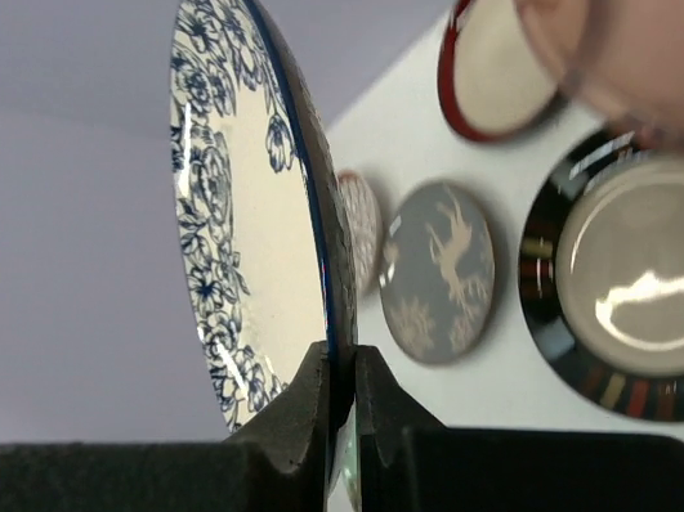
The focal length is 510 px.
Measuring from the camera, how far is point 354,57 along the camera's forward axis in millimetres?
698

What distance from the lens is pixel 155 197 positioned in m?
0.882

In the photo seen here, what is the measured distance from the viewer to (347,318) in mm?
128

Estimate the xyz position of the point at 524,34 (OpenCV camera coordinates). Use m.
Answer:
(0.172, -0.209, 0.479)

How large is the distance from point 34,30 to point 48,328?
0.418m

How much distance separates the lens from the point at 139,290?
839 mm

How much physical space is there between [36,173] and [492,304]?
722 mm

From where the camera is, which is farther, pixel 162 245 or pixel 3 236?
pixel 162 245

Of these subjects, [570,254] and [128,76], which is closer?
[570,254]

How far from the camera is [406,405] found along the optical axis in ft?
0.307

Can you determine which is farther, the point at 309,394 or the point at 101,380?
the point at 101,380

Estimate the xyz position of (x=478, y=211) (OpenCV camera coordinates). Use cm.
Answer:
(14.4, -4.7, 53.6)

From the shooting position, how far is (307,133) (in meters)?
0.127

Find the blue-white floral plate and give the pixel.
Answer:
[251, 221]

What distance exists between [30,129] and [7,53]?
16.4 cm

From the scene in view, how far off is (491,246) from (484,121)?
136 millimetres

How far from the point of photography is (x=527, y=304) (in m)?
0.450

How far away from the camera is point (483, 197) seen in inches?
21.31
